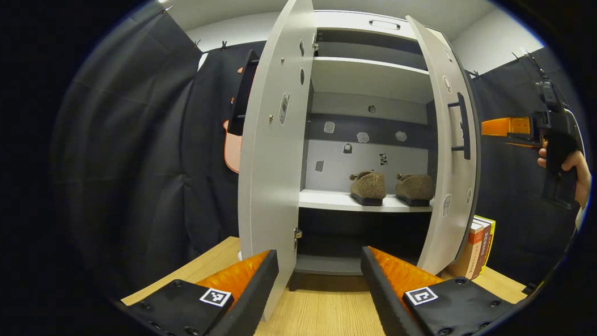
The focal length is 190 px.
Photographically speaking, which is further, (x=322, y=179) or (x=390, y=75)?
(x=322, y=179)

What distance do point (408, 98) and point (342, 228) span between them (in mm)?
693

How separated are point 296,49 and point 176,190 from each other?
2.848ft

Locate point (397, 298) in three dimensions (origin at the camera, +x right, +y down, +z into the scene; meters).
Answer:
(0.049, 0.079, 0.060)

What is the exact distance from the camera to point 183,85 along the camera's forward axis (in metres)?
0.771

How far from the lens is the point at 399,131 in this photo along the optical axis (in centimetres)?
65.7

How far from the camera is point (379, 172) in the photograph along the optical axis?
0.687 meters

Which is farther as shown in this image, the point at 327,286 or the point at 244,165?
the point at 327,286

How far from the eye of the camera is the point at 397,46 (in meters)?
0.456

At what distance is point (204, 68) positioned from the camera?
0.880 meters

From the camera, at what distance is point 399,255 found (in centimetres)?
48.3

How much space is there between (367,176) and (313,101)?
1.514 ft

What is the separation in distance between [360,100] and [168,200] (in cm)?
102.3

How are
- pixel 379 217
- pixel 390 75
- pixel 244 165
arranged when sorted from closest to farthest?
pixel 244 165 → pixel 390 75 → pixel 379 217

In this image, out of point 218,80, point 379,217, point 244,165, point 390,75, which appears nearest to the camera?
point 244,165

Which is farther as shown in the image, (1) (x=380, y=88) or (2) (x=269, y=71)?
(1) (x=380, y=88)

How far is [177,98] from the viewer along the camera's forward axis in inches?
29.33

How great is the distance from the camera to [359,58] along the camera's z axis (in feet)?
2.011

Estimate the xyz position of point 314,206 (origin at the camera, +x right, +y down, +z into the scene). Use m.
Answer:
(0.037, 0.107, 0.430)

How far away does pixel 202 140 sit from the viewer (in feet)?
2.969

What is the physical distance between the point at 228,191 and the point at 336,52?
941 millimetres

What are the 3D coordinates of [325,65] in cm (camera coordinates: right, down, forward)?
(7.4, -36.9, 48.4)

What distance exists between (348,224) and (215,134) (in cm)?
85.9
